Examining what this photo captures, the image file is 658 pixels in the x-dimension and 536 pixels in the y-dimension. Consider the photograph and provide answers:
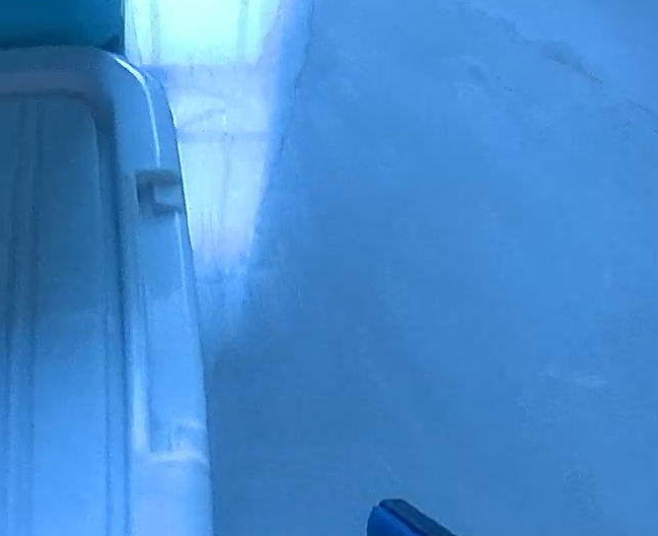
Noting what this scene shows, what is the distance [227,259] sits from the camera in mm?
235

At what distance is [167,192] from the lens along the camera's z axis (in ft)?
0.74

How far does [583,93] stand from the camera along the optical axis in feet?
1.05

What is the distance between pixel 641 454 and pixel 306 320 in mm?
116

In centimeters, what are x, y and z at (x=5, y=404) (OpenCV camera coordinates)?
(-8.3, 3.5, 18.1)

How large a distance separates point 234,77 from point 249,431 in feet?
0.48

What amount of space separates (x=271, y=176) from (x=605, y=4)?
0.772 ft

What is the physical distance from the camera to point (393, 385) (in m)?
0.22

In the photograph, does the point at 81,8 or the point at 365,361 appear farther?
the point at 81,8

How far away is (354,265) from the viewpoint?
0.24m

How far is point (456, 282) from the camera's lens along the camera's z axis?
0.25 m

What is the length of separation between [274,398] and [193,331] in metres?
0.03

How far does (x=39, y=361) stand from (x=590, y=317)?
17.8 centimetres

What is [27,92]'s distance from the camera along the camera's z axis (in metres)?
0.24

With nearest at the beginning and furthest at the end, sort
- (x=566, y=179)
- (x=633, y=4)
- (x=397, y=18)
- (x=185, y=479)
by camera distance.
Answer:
(x=185, y=479), (x=566, y=179), (x=397, y=18), (x=633, y=4)

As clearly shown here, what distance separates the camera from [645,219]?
28.2 cm

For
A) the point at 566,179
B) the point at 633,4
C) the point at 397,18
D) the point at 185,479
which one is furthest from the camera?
the point at 633,4

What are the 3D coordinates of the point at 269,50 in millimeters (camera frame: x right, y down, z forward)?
(-22, -89, 300)

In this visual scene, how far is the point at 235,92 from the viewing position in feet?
0.93

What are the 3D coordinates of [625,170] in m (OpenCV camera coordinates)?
(0.125, -0.041, 0.296)

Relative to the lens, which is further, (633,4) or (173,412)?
(633,4)

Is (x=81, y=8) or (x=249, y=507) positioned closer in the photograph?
(x=249, y=507)

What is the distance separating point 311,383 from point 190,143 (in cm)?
10.0
